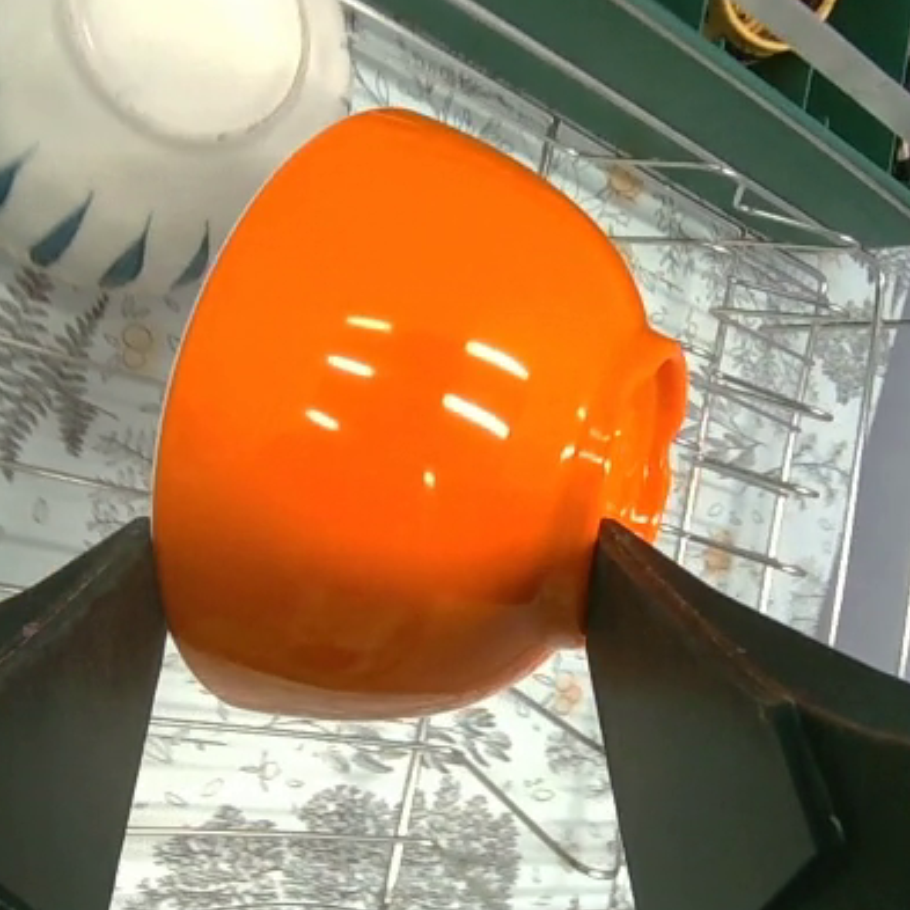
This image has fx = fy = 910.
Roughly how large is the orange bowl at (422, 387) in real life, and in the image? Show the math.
True size ≈ 9.6 cm
Opposite edges: (330, 715), (506, 157)
Size in pixels = sqrt((506 - 330)^2 + (715 - 157)^2) = 585 px
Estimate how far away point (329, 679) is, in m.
0.137
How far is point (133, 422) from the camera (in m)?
0.270
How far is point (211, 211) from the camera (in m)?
0.207
